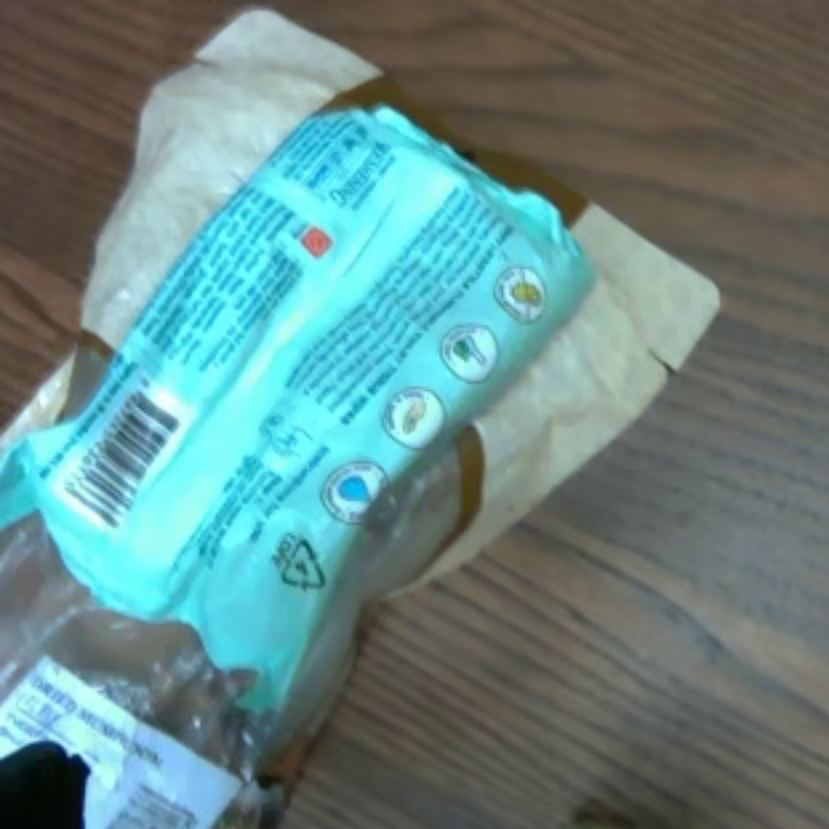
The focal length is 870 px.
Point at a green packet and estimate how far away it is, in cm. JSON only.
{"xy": [369, 294], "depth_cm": 18.5}
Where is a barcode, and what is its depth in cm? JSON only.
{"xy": [118, 457], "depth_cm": 16.3}
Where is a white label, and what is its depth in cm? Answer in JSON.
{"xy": [161, 795], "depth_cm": 18.0}
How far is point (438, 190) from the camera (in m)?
0.193
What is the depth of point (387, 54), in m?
0.247
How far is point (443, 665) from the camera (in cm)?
21.7
